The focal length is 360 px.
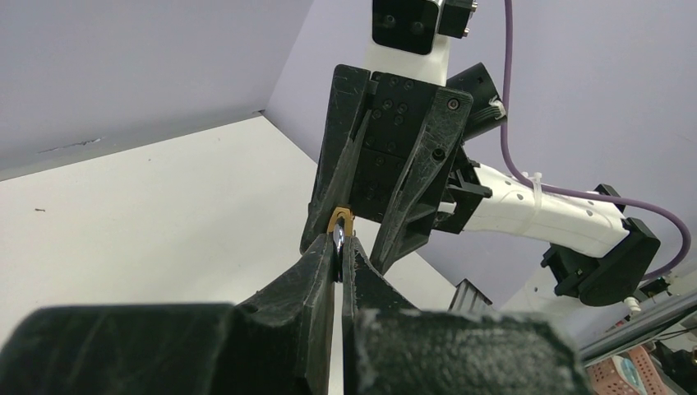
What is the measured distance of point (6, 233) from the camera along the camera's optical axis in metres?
0.480

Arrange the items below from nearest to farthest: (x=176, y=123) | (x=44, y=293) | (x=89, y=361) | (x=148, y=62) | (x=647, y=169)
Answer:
1. (x=89, y=361)
2. (x=44, y=293)
3. (x=148, y=62)
4. (x=647, y=169)
5. (x=176, y=123)

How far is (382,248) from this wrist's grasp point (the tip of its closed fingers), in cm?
4.6

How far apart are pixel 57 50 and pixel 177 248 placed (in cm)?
32.9

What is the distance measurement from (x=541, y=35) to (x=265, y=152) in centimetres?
64.8

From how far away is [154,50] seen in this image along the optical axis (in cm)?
61.7

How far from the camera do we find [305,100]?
0.973m

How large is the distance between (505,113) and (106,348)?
312mm

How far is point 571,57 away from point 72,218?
907 mm

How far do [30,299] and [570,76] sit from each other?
93.6cm

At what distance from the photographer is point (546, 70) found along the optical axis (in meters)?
0.699

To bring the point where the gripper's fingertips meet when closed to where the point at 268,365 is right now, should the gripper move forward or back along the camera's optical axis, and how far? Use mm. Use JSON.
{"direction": "back", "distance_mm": 102}

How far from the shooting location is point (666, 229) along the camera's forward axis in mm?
707

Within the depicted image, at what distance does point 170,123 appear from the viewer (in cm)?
77.7

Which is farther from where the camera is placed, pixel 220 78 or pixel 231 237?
pixel 220 78

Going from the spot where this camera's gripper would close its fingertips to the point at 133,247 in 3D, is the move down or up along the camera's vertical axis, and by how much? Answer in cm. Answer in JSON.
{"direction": "down", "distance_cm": 5.5}

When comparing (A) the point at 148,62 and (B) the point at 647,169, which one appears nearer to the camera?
(A) the point at 148,62

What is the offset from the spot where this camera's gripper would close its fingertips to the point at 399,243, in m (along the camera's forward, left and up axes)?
(0.067, -0.033, -0.009)

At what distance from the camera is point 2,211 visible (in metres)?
0.496

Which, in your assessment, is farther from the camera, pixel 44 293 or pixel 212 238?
pixel 212 238

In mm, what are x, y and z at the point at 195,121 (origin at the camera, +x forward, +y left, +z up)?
(836, 372, 188)

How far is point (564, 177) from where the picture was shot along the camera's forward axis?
2.465 feet

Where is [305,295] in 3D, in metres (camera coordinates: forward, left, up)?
(0.084, 0.011, -0.022)

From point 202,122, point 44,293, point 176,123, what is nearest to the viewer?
point 44,293

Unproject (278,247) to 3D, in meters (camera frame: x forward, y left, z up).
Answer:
(0.706, 0.148, -0.090)

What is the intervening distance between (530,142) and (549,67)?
0.501 feet

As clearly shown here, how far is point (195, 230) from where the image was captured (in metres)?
0.632
